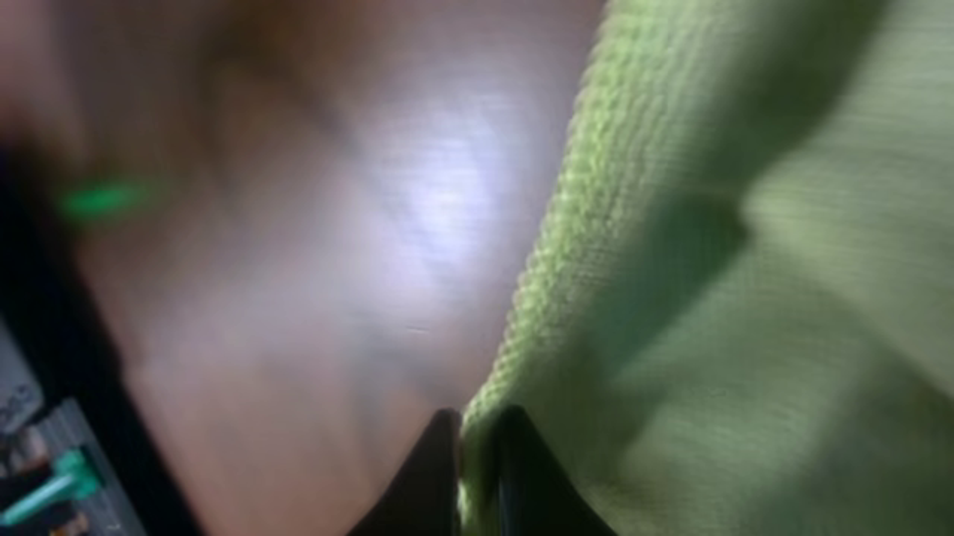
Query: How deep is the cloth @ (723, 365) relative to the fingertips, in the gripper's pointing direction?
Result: 1.6 cm
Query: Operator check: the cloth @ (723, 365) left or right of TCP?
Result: right
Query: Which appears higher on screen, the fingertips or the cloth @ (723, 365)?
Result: the cloth @ (723, 365)
